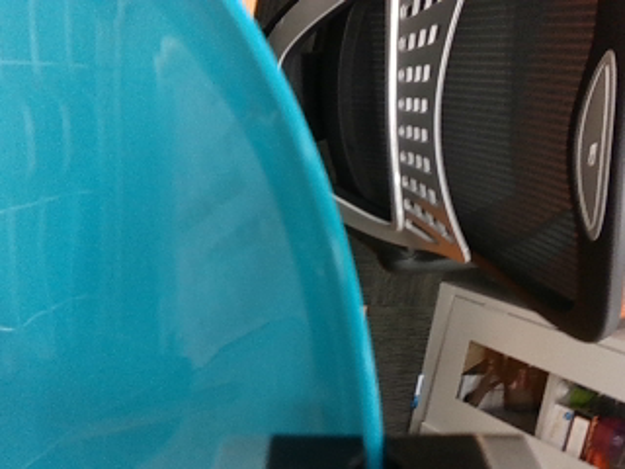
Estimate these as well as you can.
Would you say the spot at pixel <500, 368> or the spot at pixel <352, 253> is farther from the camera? the spot at pixel <500, 368>
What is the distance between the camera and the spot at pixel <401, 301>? 6.3 ft
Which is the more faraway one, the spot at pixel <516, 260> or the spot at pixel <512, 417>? the spot at pixel <512, 417>
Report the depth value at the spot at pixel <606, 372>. 5.5 ft
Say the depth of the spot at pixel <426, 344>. 6.8 ft
